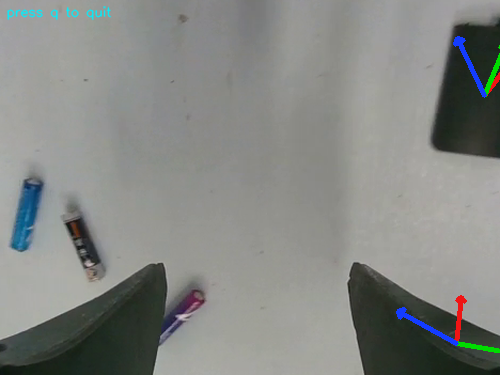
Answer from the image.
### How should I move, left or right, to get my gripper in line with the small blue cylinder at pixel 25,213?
Left

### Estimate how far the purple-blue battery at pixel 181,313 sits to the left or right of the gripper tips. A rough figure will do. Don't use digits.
Two inches left

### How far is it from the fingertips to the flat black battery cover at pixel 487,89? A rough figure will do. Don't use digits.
Five inches

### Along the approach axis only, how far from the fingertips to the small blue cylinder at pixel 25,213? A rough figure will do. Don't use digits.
Three inches

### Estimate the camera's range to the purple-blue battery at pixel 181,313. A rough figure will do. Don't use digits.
Nine inches

